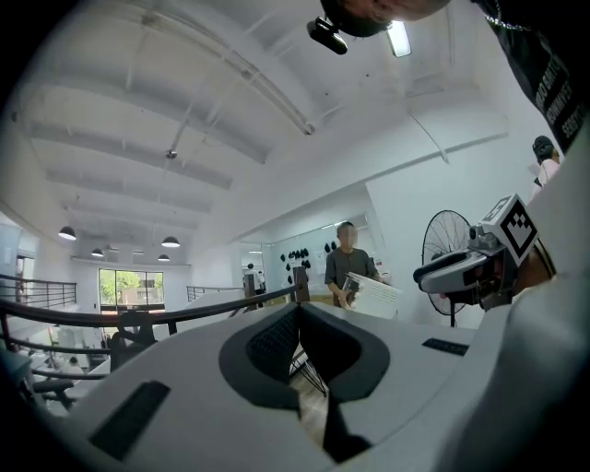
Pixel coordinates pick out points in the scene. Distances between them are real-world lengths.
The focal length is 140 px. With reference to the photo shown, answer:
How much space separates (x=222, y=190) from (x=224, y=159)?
1.14m

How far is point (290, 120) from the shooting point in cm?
175.1

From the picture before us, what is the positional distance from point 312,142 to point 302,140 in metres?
0.25

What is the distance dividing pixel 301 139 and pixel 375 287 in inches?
97.62

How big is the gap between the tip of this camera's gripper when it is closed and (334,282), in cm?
118.7

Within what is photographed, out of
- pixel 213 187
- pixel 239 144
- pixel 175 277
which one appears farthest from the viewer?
pixel 175 277

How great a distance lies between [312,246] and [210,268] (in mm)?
3467

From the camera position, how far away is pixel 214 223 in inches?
154.41

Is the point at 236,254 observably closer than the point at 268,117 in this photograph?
No

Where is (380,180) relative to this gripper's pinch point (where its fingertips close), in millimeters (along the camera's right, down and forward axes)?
(986, -710, 1348)

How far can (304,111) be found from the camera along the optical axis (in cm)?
165.5

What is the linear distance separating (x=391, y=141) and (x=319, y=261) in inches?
127.06

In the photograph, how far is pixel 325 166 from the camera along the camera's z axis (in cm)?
183.5

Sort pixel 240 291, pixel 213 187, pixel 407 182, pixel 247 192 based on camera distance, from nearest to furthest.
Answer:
1. pixel 407 182
2. pixel 240 291
3. pixel 247 192
4. pixel 213 187

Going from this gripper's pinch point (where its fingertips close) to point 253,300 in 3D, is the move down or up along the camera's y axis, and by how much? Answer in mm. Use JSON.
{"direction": "down", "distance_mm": 595}

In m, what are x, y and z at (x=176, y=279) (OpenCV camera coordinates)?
(-5.262, 1.963, 4.796)

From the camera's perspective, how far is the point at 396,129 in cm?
125.9

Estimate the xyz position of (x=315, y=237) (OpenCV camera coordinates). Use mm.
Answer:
(548, 72, 4051)

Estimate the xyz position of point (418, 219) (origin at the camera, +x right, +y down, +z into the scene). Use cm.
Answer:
(129.4, -16.1, 119.6)

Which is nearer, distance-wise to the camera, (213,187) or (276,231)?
(213,187)

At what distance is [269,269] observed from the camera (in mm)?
4704

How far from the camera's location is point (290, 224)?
4.61 metres

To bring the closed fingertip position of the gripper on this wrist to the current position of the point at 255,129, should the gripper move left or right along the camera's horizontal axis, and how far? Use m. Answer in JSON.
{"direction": "left", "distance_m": 0.752}

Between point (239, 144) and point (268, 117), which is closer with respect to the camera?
point (268, 117)

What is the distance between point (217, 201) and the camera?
396.9cm

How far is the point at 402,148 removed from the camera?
123.0cm

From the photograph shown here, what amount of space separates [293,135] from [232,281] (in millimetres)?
3711
